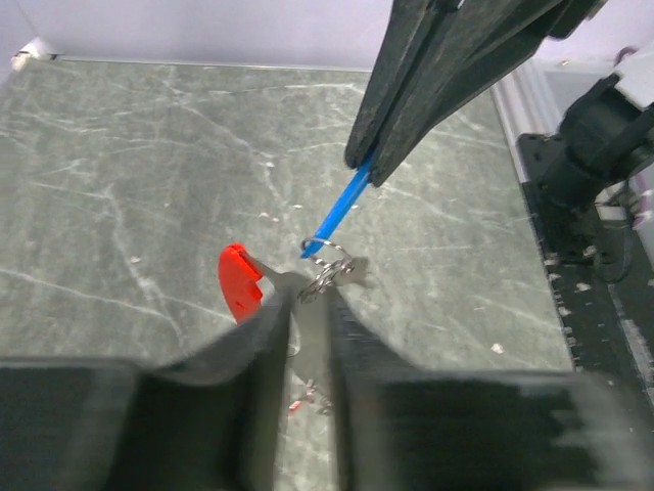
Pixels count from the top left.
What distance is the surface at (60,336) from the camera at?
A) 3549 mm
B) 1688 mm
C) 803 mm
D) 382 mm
D
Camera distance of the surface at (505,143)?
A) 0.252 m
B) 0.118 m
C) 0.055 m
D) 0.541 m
D
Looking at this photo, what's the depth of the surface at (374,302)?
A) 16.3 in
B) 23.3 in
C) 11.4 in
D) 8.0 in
A
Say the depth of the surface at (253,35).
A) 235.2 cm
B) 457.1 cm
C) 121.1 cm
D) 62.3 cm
D
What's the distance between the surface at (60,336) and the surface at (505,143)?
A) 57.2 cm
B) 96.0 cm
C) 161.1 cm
A
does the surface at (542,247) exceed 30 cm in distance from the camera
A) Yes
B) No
A
